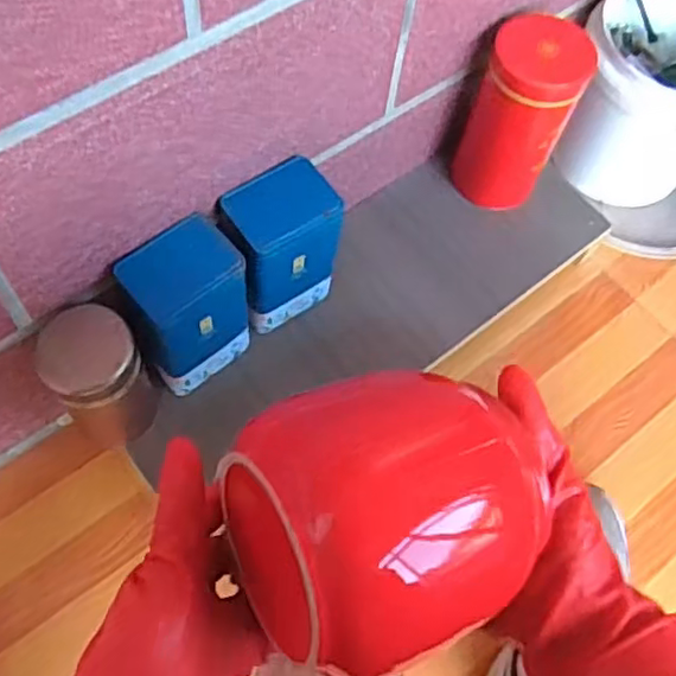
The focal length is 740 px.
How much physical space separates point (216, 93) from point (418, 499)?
1.210 feet

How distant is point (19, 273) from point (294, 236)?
0.794 feet

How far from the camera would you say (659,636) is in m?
0.342

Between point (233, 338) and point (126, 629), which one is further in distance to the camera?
point (233, 338)

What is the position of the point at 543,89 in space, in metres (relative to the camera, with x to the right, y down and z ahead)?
(0.204, -0.247, 0.733)

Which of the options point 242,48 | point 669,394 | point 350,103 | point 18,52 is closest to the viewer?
point 18,52

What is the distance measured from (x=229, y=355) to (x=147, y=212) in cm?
19.5

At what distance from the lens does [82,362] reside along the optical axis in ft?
2.003

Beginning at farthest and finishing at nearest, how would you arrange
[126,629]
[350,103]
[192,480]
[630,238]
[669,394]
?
[630,238] > [669,394] > [350,103] > [192,480] > [126,629]

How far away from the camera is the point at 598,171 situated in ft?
3.139

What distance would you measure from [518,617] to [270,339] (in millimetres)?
467

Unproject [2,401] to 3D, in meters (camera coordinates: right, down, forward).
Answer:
(-0.317, 0.060, 0.685)

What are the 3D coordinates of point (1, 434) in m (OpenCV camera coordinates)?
(-0.340, 0.098, 0.732)

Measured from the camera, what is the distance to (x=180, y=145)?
22.29 inches

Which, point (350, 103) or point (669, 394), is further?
point (669, 394)

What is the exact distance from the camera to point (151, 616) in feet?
1.011

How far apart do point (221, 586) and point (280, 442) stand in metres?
0.132

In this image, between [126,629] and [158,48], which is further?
[158,48]

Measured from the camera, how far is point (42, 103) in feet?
1.462

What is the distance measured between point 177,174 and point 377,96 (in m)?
0.230

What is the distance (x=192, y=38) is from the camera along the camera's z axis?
48.8 cm

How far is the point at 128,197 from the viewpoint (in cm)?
57.5

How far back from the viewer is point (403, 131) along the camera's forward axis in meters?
0.803
